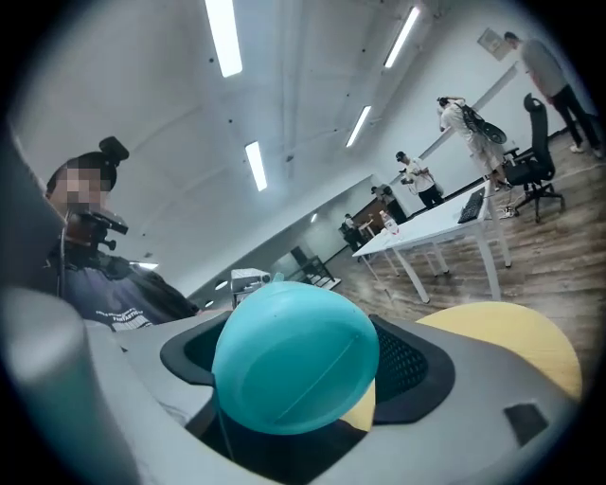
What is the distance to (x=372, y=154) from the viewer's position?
4.824m

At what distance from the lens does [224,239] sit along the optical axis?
3.885 meters

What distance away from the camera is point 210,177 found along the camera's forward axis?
10.224 feet

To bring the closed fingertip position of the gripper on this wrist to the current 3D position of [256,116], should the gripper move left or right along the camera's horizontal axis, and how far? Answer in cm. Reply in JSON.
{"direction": "left", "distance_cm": 93.1}

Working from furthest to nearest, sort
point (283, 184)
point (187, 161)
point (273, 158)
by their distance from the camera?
point (283, 184)
point (273, 158)
point (187, 161)

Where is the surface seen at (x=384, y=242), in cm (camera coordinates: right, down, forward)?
(104.4, -1.1, 165.0)

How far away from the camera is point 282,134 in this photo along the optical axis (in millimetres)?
3090

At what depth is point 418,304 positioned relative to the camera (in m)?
1.378

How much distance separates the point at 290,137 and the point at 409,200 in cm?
484.3

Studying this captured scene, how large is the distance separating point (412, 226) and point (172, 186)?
4576 mm

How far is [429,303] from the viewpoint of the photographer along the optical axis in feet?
4.123

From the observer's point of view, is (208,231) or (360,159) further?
(360,159)

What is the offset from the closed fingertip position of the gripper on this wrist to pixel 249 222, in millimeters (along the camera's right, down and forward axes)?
(-1559, -678, 4037)

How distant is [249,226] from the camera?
162.31 inches

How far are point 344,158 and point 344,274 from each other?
178.91 inches

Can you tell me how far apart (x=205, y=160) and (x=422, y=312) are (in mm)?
4633

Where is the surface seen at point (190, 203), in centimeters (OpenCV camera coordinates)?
(-307.7, -110.5, 332.7)

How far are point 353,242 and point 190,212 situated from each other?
5383 mm

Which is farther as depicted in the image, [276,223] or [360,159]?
[360,159]

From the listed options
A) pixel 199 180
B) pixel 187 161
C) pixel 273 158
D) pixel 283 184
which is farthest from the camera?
pixel 283 184

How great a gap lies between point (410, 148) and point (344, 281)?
4.818 metres

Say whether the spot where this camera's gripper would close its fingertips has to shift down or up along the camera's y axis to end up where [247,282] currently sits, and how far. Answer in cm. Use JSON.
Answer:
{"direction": "down", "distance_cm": 4.2}

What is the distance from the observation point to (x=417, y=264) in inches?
84.28

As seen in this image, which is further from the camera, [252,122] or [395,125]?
[395,125]

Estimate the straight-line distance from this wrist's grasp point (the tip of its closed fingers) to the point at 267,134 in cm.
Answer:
394.0

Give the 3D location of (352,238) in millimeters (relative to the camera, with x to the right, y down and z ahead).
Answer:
(1790, -163, 4855)

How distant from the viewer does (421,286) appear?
4.357 feet
